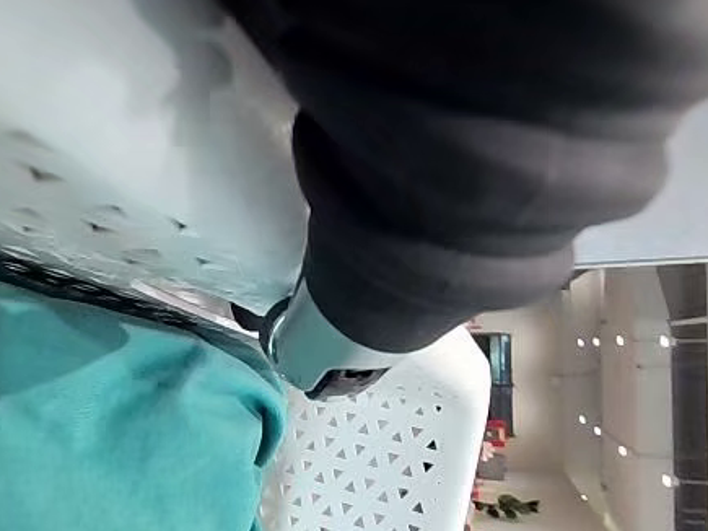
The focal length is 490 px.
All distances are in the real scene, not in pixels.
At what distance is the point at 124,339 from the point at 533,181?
0.111m

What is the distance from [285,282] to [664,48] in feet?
0.266

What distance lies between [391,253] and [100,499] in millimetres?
102

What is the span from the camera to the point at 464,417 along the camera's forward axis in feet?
0.703

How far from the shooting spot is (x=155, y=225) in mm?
85

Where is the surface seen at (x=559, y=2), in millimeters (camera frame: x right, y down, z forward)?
(16, -21, 44)

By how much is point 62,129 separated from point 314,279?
0.046 m

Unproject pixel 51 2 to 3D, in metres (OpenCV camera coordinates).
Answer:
(-0.034, -0.030, 0.055)

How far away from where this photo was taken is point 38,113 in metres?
0.060

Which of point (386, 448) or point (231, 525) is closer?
point (231, 525)

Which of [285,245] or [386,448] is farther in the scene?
[386,448]

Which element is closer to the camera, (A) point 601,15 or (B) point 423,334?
(A) point 601,15

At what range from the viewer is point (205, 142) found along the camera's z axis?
0.252 ft

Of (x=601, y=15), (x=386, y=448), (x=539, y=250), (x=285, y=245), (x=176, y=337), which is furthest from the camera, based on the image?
(x=386, y=448)

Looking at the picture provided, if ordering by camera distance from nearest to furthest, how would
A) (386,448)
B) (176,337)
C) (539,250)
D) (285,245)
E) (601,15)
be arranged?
(601,15) < (539,250) < (285,245) < (176,337) < (386,448)

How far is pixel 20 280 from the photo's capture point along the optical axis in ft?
0.420

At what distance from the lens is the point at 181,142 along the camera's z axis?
74 millimetres

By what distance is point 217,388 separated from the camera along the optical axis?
146 mm

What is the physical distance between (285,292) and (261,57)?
0.189ft

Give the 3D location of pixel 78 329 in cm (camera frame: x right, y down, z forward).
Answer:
(-7.1, 1.6, 11.8)

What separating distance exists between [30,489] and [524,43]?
4.97 inches

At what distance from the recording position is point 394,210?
0.065 metres

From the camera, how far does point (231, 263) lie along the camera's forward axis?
0.329 ft
